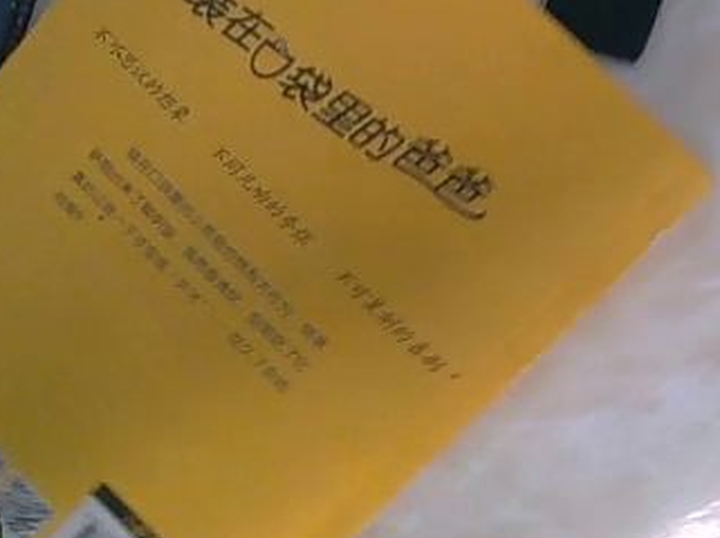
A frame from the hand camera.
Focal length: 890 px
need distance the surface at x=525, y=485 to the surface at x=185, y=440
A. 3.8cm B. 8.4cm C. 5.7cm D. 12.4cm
B. 8.4cm
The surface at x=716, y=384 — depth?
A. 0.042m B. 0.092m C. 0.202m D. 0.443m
C. 0.202m
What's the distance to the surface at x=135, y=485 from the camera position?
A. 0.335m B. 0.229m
B. 0.229m
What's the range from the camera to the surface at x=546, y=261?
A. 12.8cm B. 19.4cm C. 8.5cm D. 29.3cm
B. 19.4cm
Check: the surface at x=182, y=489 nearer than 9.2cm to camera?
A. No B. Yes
A. No
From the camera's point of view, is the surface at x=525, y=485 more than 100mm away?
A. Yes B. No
A. Yes
